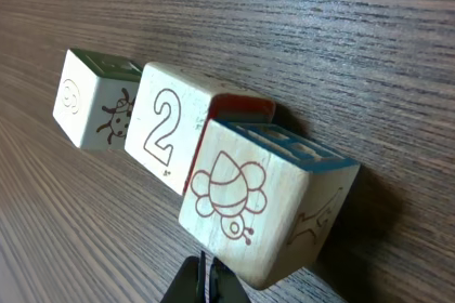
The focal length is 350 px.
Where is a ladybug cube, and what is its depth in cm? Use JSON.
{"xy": [271, 181], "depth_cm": 7.4}
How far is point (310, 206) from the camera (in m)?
0.07
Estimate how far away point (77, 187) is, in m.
0.20
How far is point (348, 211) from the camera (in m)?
0.09
